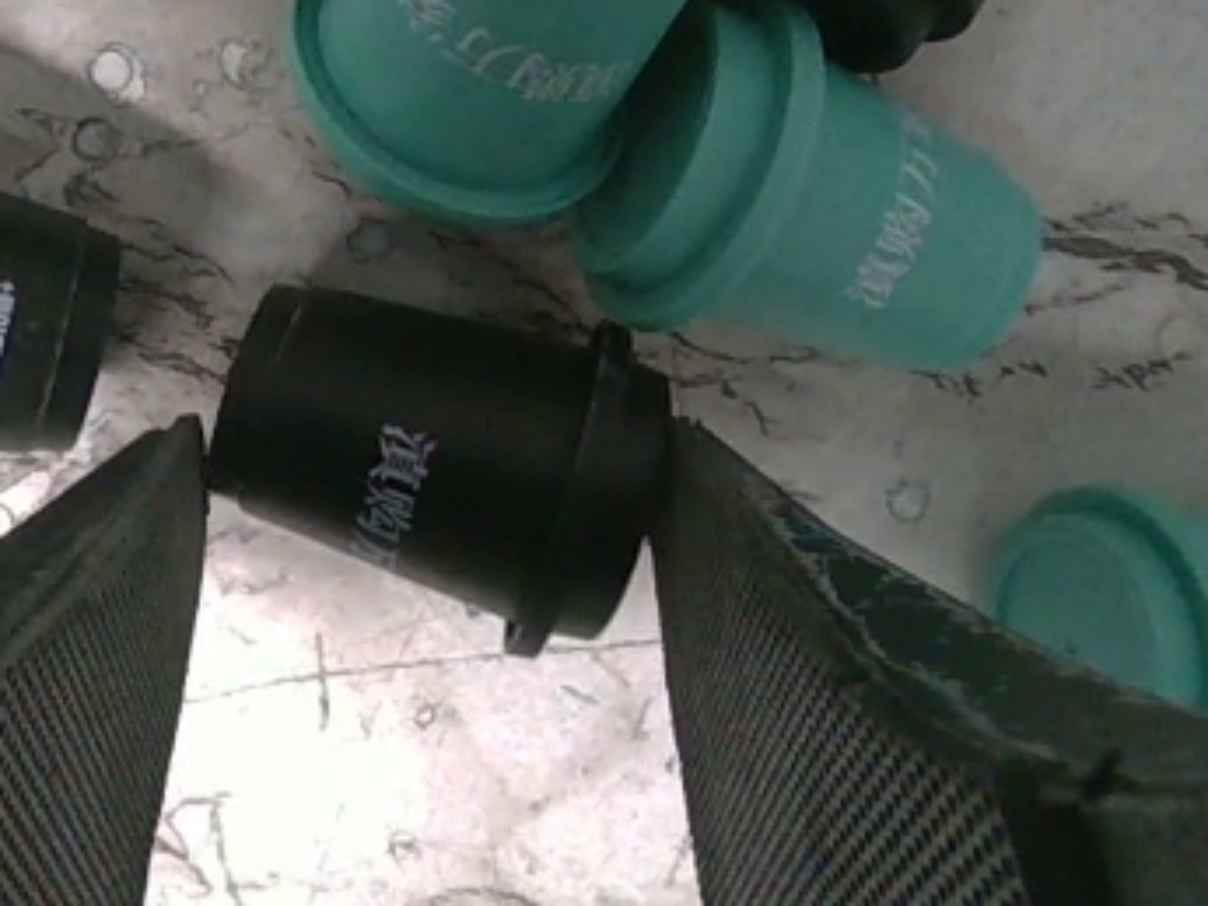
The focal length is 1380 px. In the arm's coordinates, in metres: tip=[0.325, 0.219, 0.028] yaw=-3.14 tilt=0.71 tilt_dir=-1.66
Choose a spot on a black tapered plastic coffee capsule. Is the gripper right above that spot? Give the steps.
Black tapered plastic coffee capsule: pixel (484, 463)
Spot straight below the gripper: (396, 464)
Offset right in the image ≈ 0.009 m
Offset up in the image ≈ 0.004 m
Image right, in the arm's axes = (cos(yaw), sin(yaw)) = (cos(-3.14), sin(-3.14)) = (-1.000, -0.002)
Image up, in the arm's axes = (-sin(yaw), cos(yaw)) = (0.002, -1.000)
Move = offset right × image right + offset up × image up = 0.009 × (-1.000, -0.002) + 0.004 × (0.002, -1.000) = (-0.009, -0.004) m
New position = tip + move = (0.325, 0.219) + (-0.009, -0.004) = (0.316, 0.215) m
Distance to move = √((-0.009)² + (-0.004)²) = 0.010 m
Lined up (within 0.02 m)? 0.010 < 0.02, so yes
